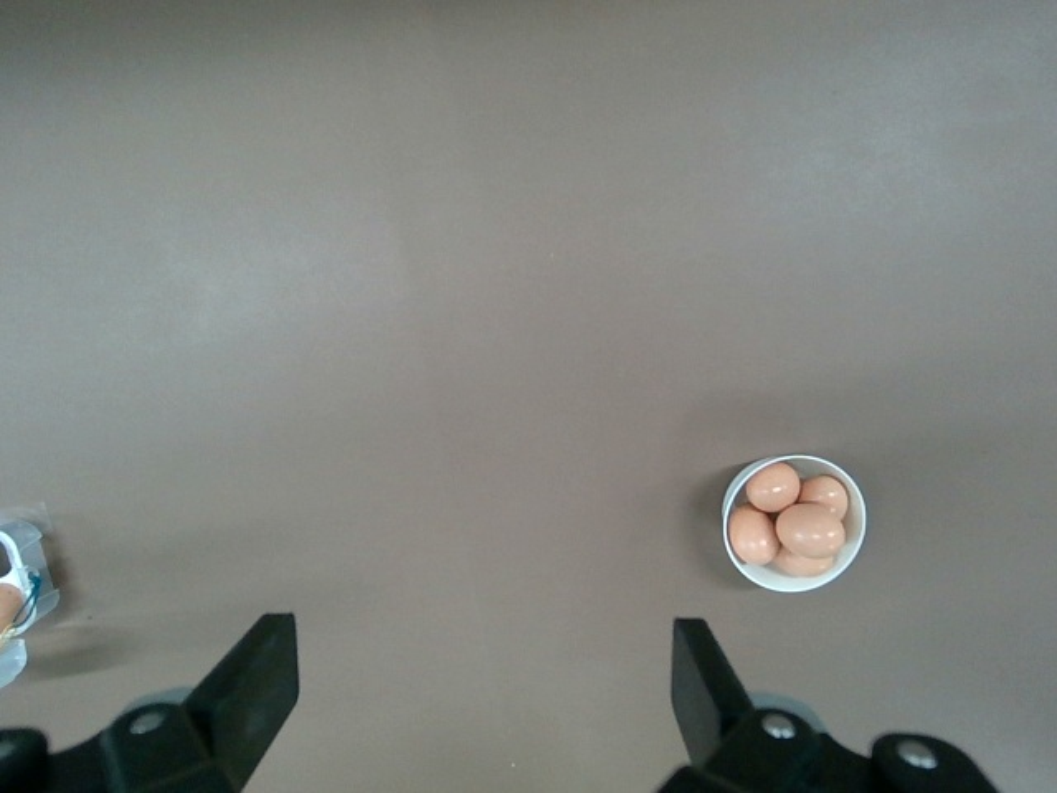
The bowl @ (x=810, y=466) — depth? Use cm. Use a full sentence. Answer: The depth of the bowl @ (x=810, y=466) is 54.0cm.
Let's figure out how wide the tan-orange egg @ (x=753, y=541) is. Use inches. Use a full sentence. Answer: To fit around the tan-orange egg @ (x=753, y=541), the fingers should spread 1.4in.
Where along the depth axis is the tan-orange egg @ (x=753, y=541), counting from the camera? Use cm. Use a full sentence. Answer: From the lens, the tan-orange egg @ (x=753, y=541) is about 52.0cm away.
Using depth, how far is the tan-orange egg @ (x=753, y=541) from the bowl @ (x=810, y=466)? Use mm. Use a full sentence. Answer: As the crow flies, the tan-orange egg @ (x=753, y=541) to the bowl @ (x=810, y=466) is 83mm.
